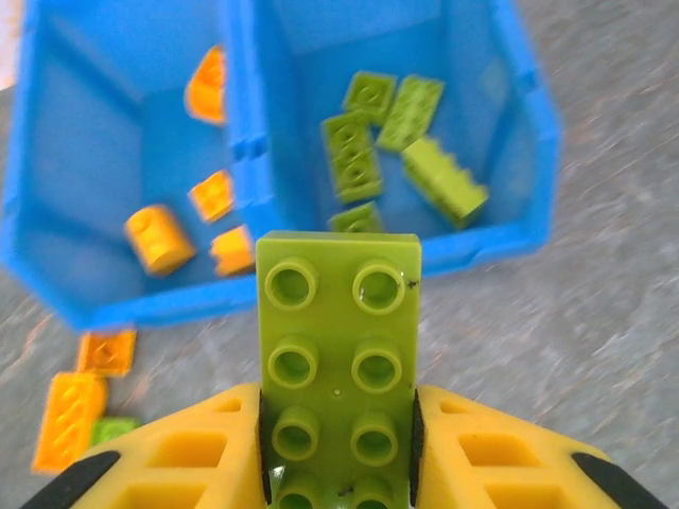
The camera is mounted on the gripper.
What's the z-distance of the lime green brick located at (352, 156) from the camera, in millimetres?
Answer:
312 millimetres.
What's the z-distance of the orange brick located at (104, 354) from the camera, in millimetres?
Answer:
305 millimetres.
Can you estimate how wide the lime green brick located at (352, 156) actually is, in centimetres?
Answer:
3 centimetres.
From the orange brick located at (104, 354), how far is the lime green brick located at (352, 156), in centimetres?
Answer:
24 centimetres.
